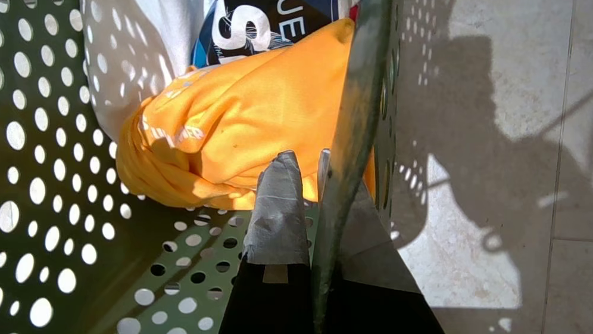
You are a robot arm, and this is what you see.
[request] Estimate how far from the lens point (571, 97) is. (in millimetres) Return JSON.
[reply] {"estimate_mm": 512}
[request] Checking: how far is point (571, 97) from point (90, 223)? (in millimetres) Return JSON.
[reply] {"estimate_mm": 572}
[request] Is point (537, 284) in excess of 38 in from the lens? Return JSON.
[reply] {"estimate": false}
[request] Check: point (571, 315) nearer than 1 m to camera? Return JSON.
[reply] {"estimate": true}
